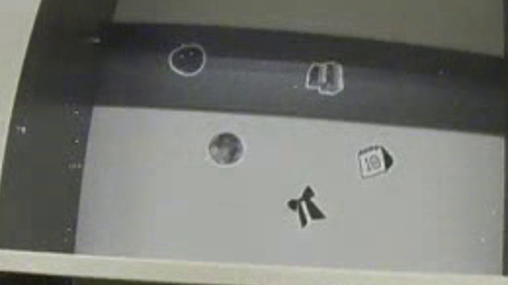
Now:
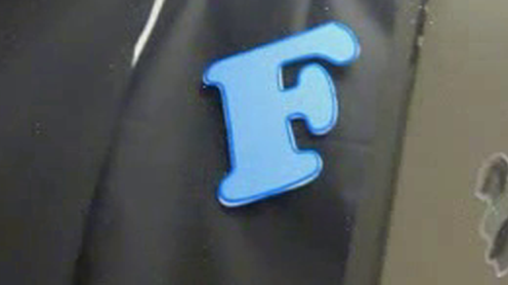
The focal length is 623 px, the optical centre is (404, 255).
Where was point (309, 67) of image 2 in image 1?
out of view
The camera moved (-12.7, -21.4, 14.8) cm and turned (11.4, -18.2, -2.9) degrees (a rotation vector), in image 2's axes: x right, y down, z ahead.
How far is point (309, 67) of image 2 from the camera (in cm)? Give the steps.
Same point in image 1: out of view, so can't triangulate
Depth ~ 94.4 cm
